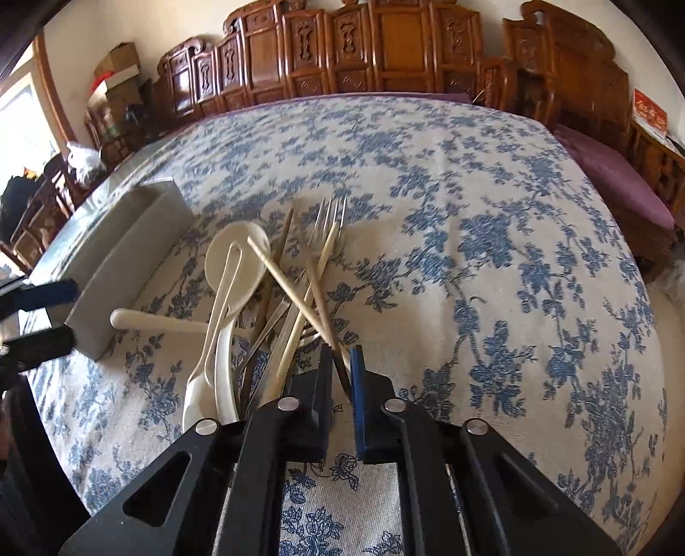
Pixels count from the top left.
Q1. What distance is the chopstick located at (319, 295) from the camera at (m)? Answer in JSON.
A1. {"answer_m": 0.159}

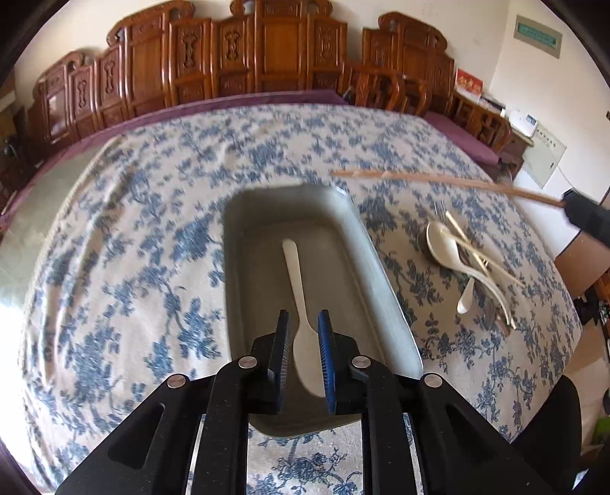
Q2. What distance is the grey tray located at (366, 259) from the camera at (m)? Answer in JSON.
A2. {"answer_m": 0.204}

